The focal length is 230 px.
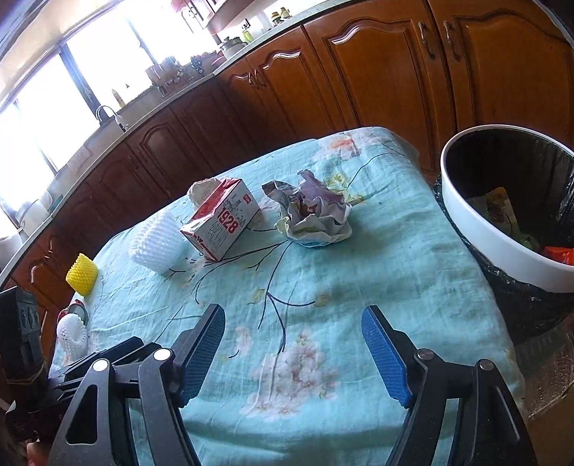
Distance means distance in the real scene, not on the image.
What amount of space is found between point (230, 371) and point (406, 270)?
0.14 meters

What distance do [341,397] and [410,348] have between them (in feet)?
0.19

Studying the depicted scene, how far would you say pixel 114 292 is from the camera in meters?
0.33

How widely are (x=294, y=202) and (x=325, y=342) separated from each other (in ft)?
0.35

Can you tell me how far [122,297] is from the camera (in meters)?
0.30

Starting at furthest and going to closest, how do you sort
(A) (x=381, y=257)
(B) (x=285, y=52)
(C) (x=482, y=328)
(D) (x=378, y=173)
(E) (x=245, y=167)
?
1. (B) (x=285, y=52)
2. (E) (x=245, y=167)
3. (D) (x=378, y=173)
4. (A) (x=381, y=257)
5. (C) (x=482, y=328)

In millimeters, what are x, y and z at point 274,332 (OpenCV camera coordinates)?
(-9, 70, 155)

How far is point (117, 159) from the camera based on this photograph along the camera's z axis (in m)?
1.06

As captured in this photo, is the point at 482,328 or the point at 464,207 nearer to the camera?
the point at 482,328

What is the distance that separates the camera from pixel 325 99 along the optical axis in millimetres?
803

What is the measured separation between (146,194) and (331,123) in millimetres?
1120

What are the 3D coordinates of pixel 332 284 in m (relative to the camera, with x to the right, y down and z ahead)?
(0.032, 0.036, 0.159)

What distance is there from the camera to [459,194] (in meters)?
0.13

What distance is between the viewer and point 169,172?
1.28 m

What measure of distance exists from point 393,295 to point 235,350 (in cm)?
12.0

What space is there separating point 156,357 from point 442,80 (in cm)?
72.5

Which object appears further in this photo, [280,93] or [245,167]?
[280,93]

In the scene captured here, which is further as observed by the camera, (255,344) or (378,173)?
(378,173)

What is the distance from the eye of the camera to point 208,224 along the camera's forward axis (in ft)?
0.74

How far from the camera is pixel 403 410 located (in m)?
0.08

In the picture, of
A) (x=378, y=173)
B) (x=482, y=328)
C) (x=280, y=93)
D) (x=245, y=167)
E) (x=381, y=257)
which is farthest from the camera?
(x=280, y=93)

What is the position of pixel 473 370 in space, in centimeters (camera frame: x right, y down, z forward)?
(7.0, 5.0, 5.5)

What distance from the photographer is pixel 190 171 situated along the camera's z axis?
135.0 cm
